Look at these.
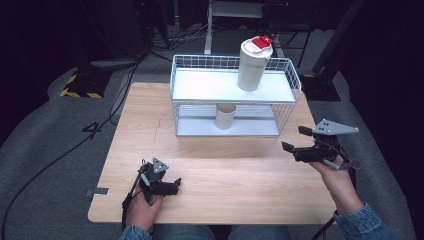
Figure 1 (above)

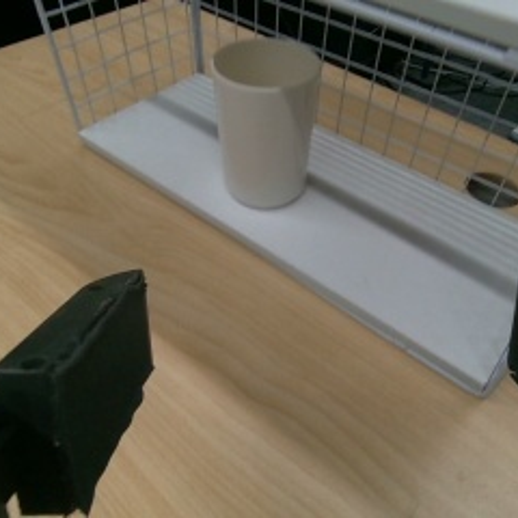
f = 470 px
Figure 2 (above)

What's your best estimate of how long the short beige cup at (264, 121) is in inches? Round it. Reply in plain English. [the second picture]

I'd guess 5 in.

